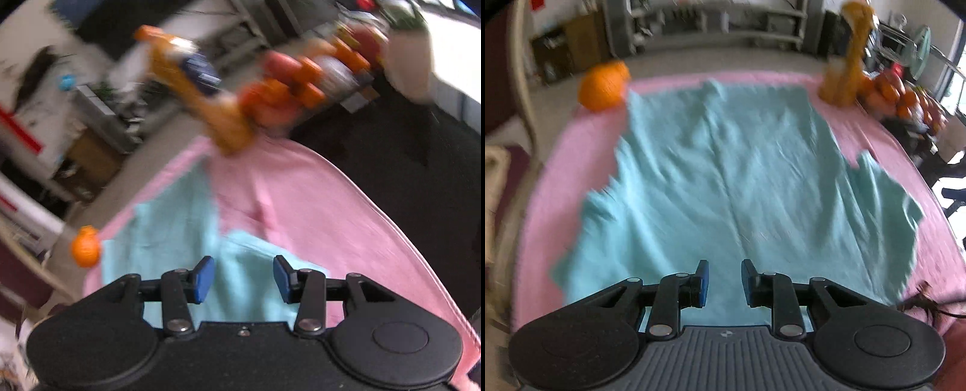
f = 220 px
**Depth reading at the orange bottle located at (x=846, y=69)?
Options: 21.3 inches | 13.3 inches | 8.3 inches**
13.3 inches

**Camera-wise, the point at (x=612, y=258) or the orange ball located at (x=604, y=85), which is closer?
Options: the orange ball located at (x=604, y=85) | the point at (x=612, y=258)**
the point at (x=612, y=258)

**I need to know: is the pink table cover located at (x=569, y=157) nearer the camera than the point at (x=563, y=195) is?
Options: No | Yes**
No

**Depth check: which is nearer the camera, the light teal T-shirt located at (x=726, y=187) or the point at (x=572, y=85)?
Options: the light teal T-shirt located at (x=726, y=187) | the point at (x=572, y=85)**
the light teal T-shirt located at (x=726, y=187)

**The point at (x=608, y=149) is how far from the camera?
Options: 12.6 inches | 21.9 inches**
12.6 inches

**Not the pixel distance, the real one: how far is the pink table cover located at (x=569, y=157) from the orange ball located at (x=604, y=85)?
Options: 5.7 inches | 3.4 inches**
5.7 inches

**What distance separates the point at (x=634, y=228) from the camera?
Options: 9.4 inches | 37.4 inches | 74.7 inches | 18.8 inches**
9.4 inches

